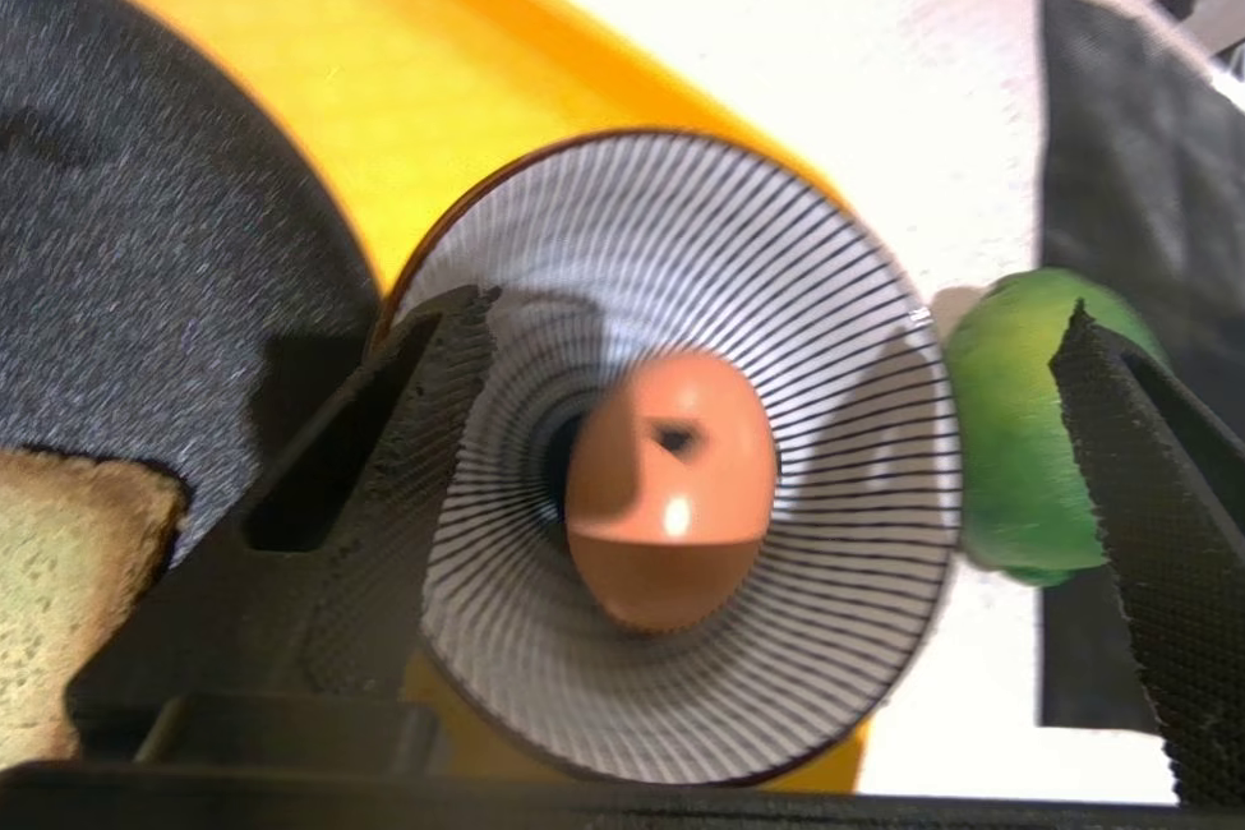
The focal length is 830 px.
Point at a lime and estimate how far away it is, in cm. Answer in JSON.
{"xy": [1010, 422], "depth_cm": 20.4}
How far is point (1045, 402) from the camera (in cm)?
20.0
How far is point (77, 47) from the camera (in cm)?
15.2
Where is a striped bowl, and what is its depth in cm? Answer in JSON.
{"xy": [854, 490], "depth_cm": 17.3}
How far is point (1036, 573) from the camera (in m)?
0.258
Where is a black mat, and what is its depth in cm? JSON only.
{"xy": [1204, 231], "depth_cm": 34.4}
